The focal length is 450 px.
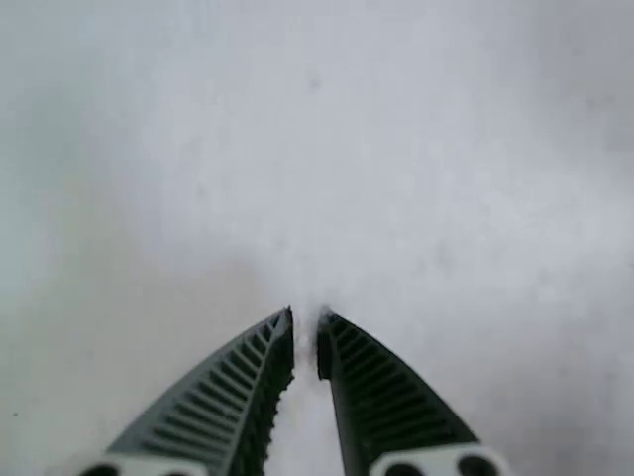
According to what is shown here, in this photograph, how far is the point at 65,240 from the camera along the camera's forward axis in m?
0.166

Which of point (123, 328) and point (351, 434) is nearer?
point (351, 434)

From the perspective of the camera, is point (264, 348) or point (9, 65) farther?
point (9, 65)

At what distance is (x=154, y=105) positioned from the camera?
0.177 m

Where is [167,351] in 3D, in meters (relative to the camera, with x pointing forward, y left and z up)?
(0.156, 0.052, -0.039)

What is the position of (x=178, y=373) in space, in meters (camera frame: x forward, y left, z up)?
(0.154, 0.047, -0.046)

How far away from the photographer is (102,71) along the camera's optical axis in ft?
0.597

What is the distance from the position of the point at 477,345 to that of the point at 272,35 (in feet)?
0.469

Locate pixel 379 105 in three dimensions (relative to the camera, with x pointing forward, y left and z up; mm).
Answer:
(174, -25, 51)

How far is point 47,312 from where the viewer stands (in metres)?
0.161

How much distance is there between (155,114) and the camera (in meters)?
0.176

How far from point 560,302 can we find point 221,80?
0.495 feet

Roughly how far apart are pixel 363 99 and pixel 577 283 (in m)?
0.103

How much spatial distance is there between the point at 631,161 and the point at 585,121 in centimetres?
2.2

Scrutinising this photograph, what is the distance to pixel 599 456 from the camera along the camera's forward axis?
14.6 centimetres

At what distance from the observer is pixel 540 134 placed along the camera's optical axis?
169mm

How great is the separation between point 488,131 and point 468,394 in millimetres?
96

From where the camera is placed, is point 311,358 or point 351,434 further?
point 311,358

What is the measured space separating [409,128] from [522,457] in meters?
0.120

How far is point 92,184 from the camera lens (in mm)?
171

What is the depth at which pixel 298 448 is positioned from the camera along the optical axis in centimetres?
14.8
